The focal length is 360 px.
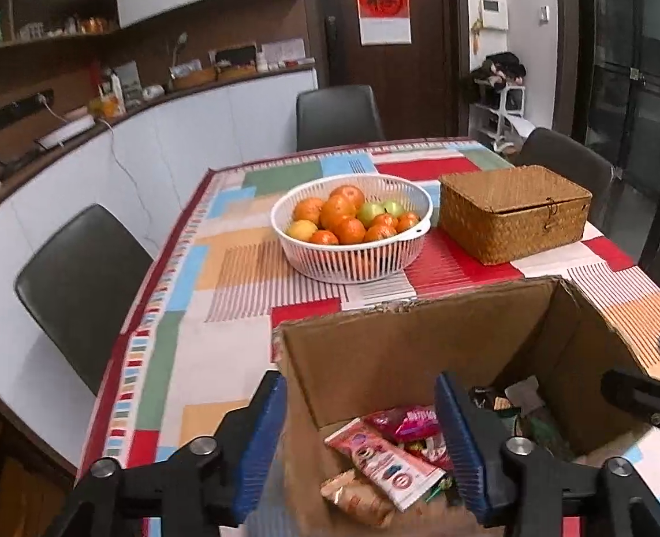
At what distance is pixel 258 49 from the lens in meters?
1.721

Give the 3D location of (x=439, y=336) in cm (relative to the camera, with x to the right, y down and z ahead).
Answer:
(8.5, 5.2, 26.2)

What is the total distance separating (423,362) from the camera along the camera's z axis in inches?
10.94

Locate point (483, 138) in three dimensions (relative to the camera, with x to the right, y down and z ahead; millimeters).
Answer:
(956, -845, 2010)

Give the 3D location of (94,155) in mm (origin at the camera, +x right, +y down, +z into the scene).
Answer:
(-908, -439, 1097)

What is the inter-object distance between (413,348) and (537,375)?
0.144m

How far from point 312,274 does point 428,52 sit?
2.167 metres

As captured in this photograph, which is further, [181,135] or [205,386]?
[181,135]

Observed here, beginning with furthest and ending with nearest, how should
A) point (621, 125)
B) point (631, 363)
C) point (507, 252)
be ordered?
point (621, 125), point (507, 252), point (631, 363)

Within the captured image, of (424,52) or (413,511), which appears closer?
(413,511)

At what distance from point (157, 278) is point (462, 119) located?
218.1 cm

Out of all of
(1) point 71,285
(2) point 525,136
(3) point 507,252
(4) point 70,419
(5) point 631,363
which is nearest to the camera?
(5) point 631,363

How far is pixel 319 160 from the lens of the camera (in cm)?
100.3

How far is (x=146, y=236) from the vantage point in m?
1.491

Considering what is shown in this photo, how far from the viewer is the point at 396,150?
1004mm

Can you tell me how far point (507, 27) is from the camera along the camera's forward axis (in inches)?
66.42

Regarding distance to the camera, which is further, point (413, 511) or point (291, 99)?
point (291, 99)

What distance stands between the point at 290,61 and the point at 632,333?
2000mm

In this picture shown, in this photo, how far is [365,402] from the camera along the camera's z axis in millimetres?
303

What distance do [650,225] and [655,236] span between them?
81mm

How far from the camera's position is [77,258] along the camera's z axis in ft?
2.182

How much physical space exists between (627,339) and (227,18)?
2.231 meters

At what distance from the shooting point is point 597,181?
593 millimetres
